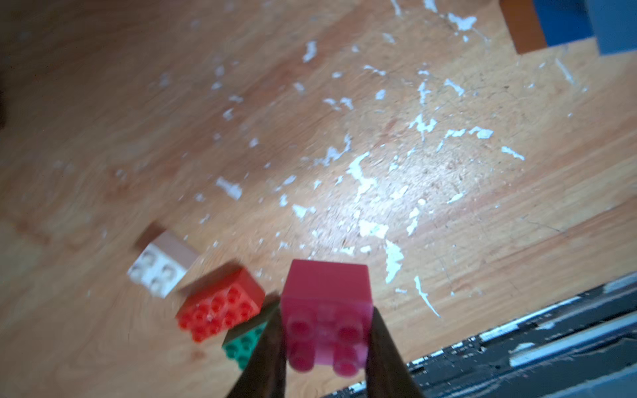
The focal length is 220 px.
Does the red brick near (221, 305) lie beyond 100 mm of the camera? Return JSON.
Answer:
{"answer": true}
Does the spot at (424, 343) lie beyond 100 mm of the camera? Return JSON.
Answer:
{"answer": true}
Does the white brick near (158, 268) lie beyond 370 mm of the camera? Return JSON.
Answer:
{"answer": false}
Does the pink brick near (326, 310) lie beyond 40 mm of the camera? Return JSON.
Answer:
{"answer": true}
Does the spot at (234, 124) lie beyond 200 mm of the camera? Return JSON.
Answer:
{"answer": false}
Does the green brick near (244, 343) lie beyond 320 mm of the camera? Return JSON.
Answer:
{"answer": false}
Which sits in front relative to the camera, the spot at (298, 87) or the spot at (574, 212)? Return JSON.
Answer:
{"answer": "spot at (298, 87)"}
